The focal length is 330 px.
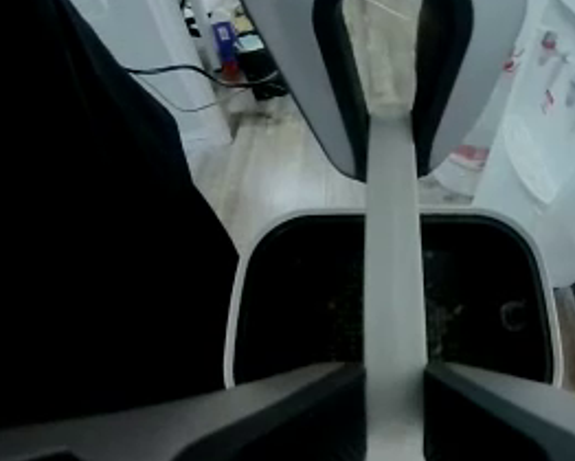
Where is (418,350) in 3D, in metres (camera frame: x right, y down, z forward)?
(0.043, 0.043, 0.106)

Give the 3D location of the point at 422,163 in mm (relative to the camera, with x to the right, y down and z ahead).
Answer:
(54, -28, 127)

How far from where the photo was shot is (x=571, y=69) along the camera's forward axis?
345 mm

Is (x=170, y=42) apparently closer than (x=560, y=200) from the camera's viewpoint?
No

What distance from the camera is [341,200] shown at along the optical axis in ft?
3.749

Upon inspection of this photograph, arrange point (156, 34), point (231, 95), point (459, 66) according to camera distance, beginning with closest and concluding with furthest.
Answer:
point (459, 66) → point (156, 34) → point (231, 95)

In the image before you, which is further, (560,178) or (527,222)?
(527,222)

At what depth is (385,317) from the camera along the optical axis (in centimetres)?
11.3

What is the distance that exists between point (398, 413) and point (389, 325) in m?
0.031

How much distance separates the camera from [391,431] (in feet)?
0.345

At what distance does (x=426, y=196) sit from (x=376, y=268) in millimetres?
1053

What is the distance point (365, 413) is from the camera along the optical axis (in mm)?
107

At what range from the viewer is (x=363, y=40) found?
1672mm

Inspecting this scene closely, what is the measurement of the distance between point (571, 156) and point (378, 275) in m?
0.517

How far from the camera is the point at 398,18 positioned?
1740mm

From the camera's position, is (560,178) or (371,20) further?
(371,20)

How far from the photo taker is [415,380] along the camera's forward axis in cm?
10.3

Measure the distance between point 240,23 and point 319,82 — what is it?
5.760ft

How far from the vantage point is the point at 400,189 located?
0.124 m

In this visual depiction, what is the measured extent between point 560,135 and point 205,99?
1209 millimetres

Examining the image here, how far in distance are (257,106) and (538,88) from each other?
4.099 feet

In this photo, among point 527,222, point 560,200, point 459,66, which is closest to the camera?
point 459,66

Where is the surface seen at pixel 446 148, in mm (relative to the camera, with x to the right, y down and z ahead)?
(62, -34, 119)
